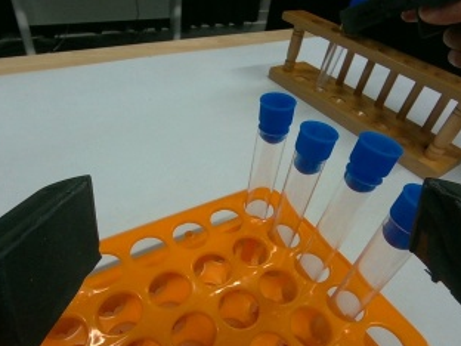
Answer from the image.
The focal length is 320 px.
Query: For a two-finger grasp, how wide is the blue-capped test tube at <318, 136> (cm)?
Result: Looks like 1.4 centimetres.
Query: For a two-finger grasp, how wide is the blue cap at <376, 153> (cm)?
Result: Looks like 1.4 centimetres.
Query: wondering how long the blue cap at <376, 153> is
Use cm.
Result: About 2.2 centimetres.
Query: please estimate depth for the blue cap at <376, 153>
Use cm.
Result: About 11.3 centimetres from the camera.
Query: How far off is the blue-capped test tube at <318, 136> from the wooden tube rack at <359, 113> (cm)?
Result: About 27.2 centimetres apart.
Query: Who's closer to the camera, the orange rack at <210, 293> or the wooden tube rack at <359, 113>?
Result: The orange rack is the nearer one.
